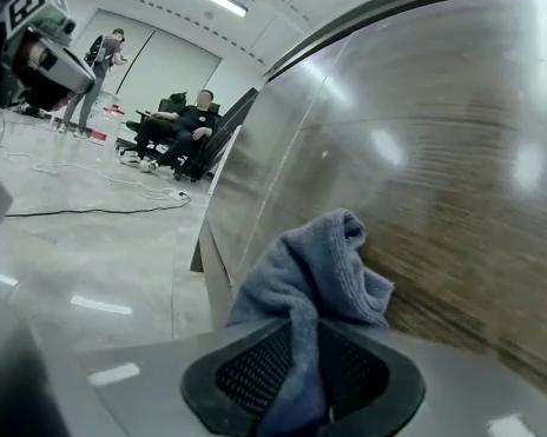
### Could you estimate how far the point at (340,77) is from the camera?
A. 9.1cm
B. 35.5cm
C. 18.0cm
C

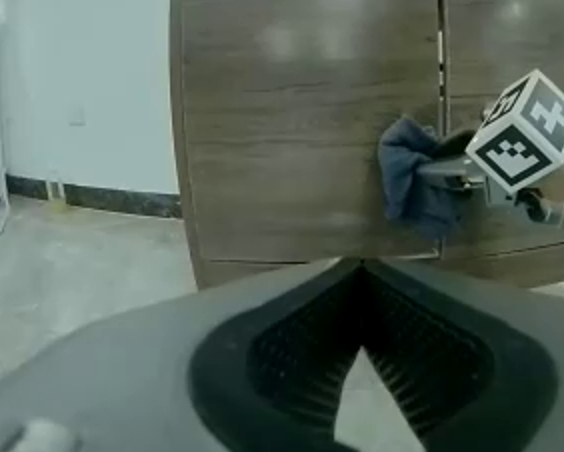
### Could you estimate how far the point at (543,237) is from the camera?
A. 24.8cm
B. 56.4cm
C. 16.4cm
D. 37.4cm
D

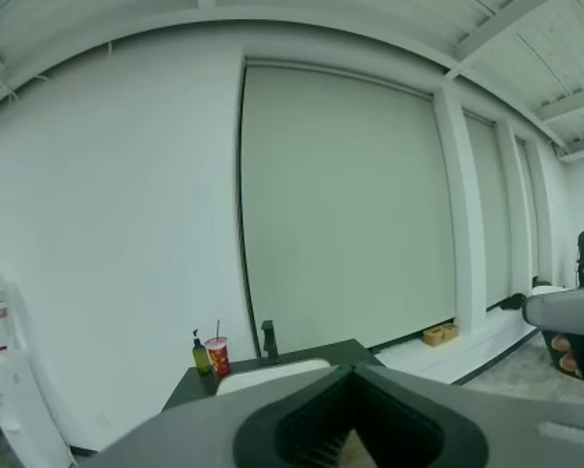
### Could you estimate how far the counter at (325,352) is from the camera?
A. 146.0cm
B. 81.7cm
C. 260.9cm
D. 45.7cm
B

